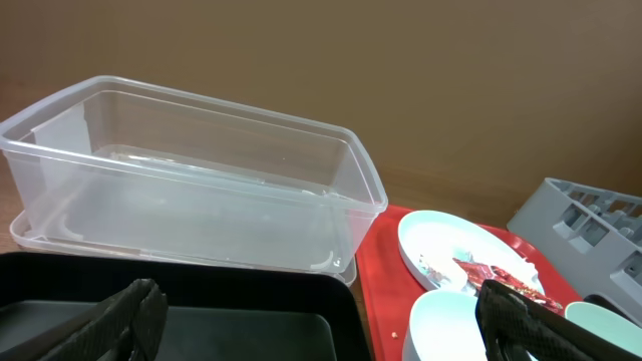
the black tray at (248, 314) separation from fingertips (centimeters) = 20.5
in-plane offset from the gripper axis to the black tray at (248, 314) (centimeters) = 6.1 left, 14.9 down
